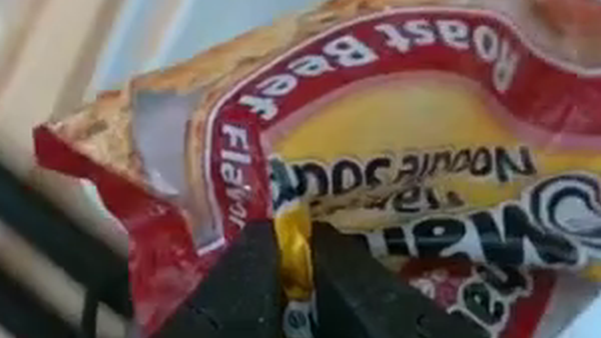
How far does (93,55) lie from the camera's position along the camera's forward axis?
11.49 inches

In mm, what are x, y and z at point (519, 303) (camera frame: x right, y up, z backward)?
(38, -24, -121)

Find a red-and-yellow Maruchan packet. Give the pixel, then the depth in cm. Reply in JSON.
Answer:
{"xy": [485, 171], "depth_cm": 11.6}

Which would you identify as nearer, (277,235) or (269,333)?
(269,333)

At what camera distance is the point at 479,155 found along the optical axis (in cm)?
11.6

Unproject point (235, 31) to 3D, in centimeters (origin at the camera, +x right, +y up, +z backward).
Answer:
(-2.8, 5.9, -27.3)

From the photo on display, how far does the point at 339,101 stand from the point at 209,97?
0.024 metres

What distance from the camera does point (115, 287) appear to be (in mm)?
303

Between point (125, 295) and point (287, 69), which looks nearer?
point (287, 69)

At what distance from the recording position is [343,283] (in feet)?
0.269

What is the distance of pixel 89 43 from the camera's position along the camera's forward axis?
0.291 m

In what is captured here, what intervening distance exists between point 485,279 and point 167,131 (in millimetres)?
63

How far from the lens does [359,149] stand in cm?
11.4

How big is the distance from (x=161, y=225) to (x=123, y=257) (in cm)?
19.8

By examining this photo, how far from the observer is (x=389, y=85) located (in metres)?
0.115

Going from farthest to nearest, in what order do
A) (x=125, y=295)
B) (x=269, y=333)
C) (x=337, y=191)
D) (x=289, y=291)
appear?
(x=125, y=295)
(x=337, y=191)
(x=289, y=291)
(x=269, y=333)

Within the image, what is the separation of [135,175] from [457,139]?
2.37 inches

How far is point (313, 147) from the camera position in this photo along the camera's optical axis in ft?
0.375
